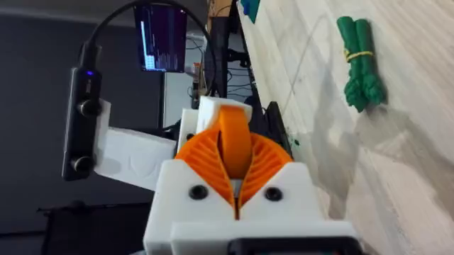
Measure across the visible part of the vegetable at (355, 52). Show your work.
Actual span ≈ 9.9 cm
Edges: (347, 16), (368, 107)
Span in pixels = sqrt((368 - 347)^2 + (107 - 16)^2) = 93 px
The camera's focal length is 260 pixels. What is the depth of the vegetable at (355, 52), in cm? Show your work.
Depth = focal length * actual span / span in pixels = 260 * 9.9 / 93 = 27.7 cm
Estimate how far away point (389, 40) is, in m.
0.25
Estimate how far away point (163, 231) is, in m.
0.11
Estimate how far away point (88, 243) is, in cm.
130.2
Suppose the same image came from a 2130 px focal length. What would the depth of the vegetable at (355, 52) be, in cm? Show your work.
Depth = focal length * actual span / span in pixels = 2130 * 9.9 / 93 = 226.7 cm
